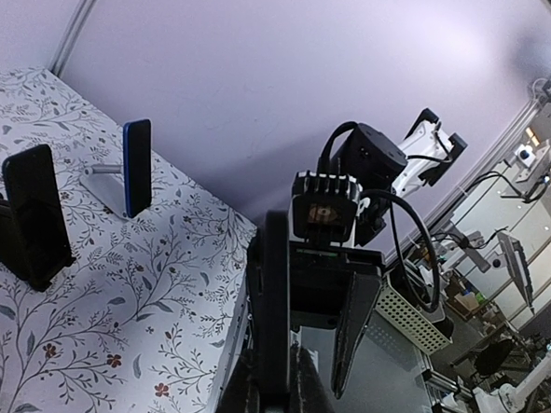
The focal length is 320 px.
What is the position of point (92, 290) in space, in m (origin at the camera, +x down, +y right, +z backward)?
(0.105, -0.227, -0.342)

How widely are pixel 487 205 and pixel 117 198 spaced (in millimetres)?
4205

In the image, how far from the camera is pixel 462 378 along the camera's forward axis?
105.80 inches

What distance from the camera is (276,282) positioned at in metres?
0.088

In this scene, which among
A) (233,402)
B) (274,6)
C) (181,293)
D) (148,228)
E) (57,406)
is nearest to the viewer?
(233,402)

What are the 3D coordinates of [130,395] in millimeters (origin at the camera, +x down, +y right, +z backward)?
(203, -154, -274)

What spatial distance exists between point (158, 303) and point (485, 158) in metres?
0.766

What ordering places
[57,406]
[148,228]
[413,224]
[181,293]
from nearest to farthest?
[57,406] < [181,293] < [148,228] < [413,224]

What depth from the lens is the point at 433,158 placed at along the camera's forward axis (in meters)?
0.387

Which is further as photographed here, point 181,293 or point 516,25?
point 516,25

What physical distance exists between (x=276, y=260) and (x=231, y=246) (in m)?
0.536

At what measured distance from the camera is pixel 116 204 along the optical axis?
476 mm

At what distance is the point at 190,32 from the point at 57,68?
38.9cm

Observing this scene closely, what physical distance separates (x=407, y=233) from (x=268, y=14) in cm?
61.8

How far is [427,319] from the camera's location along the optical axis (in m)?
0.814

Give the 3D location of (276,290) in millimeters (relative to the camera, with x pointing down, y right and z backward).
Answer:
(23, 0, -86)

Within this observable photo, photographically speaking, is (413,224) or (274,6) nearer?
(274,6)

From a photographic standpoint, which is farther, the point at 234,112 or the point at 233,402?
the point at 234,112

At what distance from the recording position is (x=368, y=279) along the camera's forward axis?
0.660 ft

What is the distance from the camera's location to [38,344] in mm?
243

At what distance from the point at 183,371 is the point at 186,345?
4.0 cm

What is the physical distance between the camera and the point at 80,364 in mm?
262

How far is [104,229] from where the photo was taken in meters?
0.428
